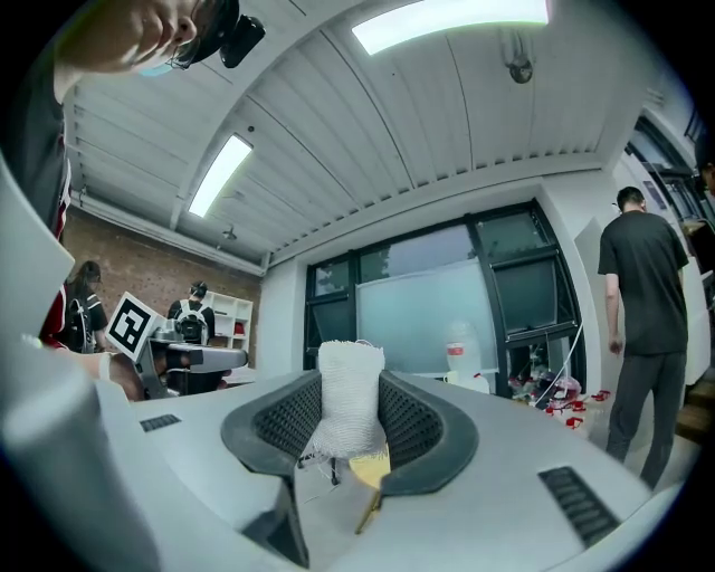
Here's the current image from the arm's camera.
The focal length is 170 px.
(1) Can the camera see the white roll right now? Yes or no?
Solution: yes
